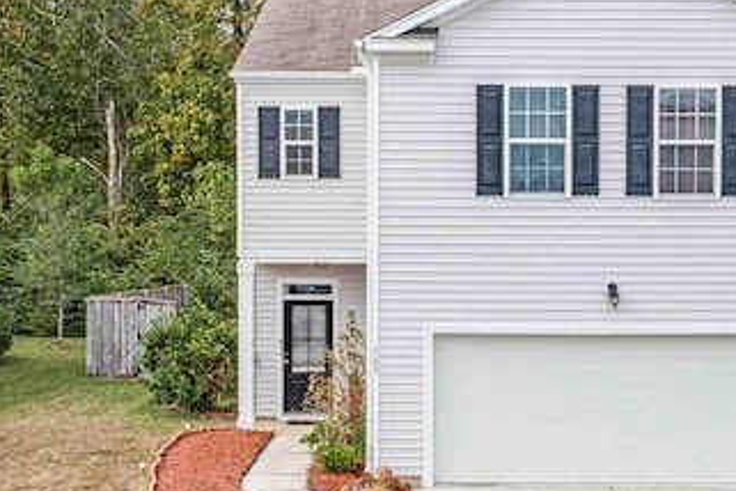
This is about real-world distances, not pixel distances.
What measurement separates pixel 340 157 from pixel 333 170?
22 centimetres

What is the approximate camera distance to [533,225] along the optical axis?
1082cm

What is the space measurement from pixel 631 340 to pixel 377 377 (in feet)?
9.88

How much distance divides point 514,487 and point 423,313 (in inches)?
90.6

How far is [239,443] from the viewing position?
12.8 metres

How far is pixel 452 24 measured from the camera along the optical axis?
35.8 ft

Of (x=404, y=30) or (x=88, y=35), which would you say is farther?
(x=88, y=35)

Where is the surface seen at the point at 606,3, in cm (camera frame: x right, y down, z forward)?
(277, -281, 1078)

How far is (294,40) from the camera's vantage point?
1444 cm

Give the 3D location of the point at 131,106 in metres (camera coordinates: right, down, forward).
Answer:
(-7.67, -4.54, 31.85)

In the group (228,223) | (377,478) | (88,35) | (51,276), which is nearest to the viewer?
(377,478)

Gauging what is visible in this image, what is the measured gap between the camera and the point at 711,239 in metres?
10.6

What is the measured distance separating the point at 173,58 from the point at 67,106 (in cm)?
377

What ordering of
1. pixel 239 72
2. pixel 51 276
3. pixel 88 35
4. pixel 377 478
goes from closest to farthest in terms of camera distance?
1. pixel 377 478
2. pixel 239 72
3. pixel 51 276
4. pixel 88 35

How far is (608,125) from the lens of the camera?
35.4ft

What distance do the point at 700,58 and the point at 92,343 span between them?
42.0ft

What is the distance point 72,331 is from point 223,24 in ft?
33.8

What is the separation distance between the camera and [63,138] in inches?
1263

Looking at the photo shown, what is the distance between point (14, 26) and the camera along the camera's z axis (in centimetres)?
3025

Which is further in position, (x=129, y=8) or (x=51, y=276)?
(x=129, y=8)

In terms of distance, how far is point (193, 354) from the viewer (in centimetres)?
1485

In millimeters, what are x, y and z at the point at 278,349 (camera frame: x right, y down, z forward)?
(-1305, 1551, 14159)

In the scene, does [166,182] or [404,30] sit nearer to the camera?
[404,30]
